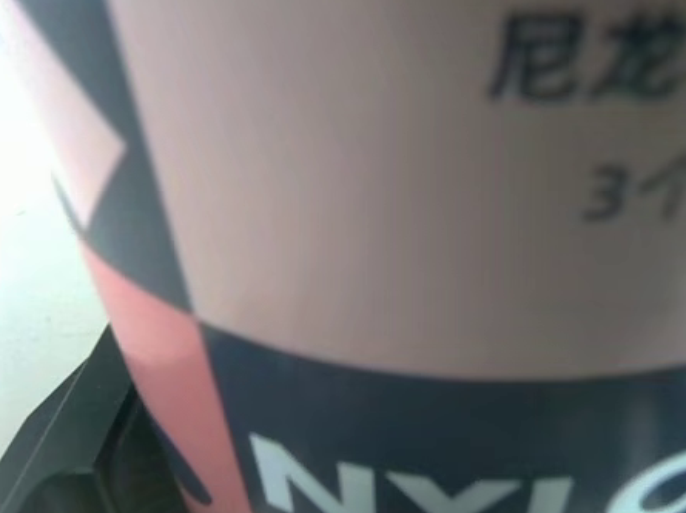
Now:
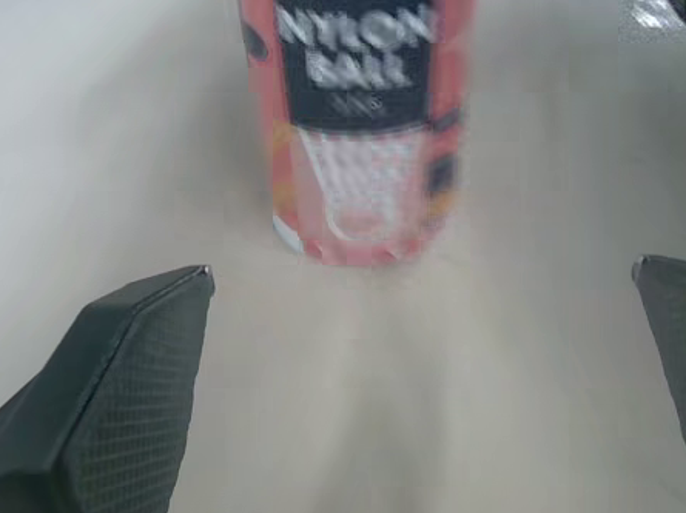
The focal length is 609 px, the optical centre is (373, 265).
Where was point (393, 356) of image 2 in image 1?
out of view
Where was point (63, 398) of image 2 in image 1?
on the gripper
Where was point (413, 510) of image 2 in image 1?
out of view
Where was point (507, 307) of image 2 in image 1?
out of view
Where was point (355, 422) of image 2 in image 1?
out of view
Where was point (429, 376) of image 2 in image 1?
out of view
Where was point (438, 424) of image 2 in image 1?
out of view
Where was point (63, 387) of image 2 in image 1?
on the gripper
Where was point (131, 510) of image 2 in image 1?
on the gripper
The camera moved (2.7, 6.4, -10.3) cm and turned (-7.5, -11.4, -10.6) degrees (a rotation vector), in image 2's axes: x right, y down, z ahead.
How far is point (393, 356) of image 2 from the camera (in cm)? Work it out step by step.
In image 1: out of view, so can't triangulate
Depth: about 18.0 cm
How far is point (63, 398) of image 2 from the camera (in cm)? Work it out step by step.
In image 1: it moves with the camera, so can't triangulate
Depth: about 6.2 cm
